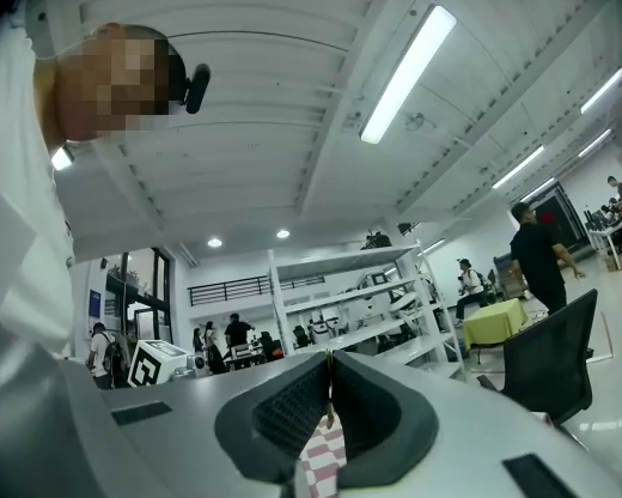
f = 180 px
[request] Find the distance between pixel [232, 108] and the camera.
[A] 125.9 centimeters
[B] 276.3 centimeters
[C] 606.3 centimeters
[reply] [A] 125.9 centimeters
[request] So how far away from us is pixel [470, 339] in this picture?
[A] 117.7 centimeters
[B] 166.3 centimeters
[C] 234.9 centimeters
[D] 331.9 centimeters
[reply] [B] 166.3 centimeters
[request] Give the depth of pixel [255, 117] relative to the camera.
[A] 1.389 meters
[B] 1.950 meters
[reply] [A] 1.389 meters
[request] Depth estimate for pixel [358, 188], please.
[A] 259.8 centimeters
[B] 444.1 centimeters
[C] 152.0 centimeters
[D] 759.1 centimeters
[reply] [A] 259.8 centimeters
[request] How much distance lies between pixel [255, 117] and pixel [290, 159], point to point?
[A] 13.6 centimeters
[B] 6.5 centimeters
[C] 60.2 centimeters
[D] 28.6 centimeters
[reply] [C] 60.2 centimeters
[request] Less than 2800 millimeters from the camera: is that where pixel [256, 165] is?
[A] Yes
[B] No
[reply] [A] Yes
